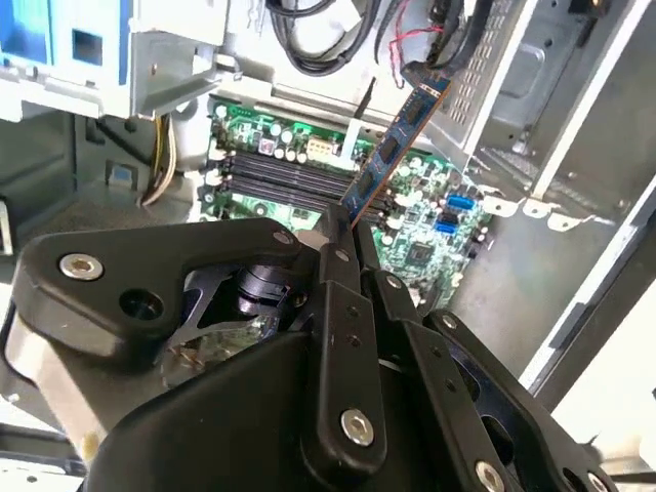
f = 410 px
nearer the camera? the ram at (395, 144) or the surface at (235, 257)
the surface at (235, 257)

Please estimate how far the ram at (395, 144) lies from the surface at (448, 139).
around 9.3 centimetres

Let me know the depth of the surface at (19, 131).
around 26.4 centimetres

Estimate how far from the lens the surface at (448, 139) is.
around 22.6 centimetres

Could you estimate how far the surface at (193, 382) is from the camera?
around 6.5 centimetres

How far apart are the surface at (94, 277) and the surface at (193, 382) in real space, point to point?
around 2.5 centimetres

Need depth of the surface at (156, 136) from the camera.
around 32.3 centimetres

